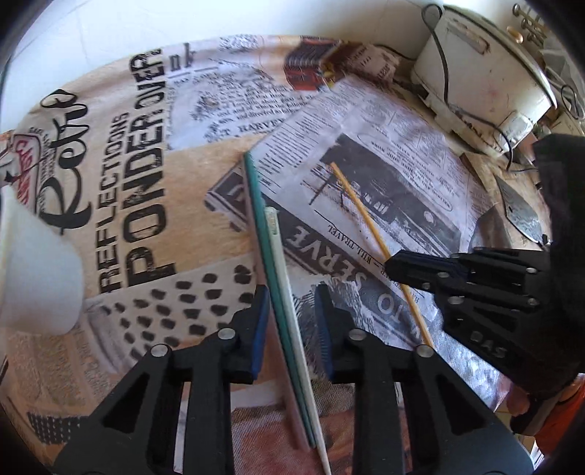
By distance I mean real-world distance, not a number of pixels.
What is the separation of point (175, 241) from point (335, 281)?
116 millimetres

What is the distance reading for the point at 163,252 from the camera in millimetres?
139

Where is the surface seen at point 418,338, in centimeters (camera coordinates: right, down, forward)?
(10.0, 8.3, 14.6)

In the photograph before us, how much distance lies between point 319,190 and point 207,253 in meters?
0.099

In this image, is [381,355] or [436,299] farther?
[436,299]

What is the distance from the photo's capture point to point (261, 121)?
0.663 feet

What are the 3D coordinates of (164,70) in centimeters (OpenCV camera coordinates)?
(-16.6, -21.3, 19.4)

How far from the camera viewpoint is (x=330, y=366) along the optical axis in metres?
0.068

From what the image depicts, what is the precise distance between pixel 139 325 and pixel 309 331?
4.56 inches

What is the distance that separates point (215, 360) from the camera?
0.210ft

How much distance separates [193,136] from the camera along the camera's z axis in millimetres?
181

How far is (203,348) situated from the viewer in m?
0.069

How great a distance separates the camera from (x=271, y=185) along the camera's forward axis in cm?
17.4

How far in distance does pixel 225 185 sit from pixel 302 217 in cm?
6.5

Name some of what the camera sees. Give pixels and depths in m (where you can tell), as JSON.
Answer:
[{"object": "teal stick", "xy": [260, 219], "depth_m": 0.157}, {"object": "white stick", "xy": [282, 263], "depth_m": 0.149}, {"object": "white appliance", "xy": [483, 73]}, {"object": "newsprint tablecloth", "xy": [146, 175], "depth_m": 0.158}]

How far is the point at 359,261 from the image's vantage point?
0.161 meters

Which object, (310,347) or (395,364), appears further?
(310,347)

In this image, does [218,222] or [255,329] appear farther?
[218,222]
